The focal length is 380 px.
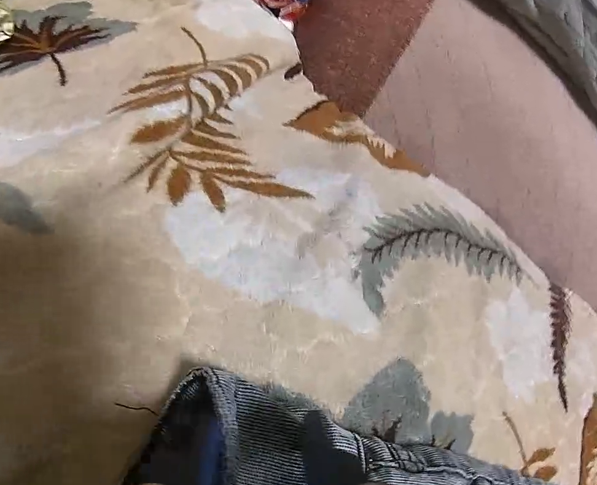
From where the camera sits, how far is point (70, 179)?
11.3cm

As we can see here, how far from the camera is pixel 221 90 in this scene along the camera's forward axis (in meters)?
0.216

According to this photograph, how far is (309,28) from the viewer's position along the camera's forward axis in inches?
12.63

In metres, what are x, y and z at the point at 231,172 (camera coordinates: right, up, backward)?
(-0.034, 0.038, -0.195)

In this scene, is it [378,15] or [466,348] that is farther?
[378,15]

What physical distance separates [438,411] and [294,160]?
162mm

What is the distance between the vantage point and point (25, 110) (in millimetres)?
153

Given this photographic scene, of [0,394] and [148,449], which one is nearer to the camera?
[0,394]

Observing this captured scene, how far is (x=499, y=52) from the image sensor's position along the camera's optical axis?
11.34 inches

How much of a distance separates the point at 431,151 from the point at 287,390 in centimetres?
28.9

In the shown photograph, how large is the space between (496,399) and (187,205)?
0.672 feet

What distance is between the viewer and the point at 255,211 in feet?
0.609

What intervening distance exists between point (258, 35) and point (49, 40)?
0.155 metres

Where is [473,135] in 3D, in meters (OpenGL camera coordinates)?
(0.169, 0.110, -0.329)

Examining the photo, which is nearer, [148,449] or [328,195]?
[148,449]

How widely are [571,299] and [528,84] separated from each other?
253 millimetres

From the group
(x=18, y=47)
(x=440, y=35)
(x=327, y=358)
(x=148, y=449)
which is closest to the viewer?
(x=148, y=449)

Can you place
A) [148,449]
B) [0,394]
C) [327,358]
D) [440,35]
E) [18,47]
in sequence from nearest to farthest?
[0,394]
[148,449]
[327,358]
[18,47]
[440,35]

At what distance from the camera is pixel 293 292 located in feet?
0.543

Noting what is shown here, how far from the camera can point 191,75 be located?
0.692 ft

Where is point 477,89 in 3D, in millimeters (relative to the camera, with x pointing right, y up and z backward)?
(168, 151, -307)

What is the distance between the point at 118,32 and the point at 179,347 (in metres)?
0.226

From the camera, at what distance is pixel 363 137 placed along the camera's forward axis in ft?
0.956
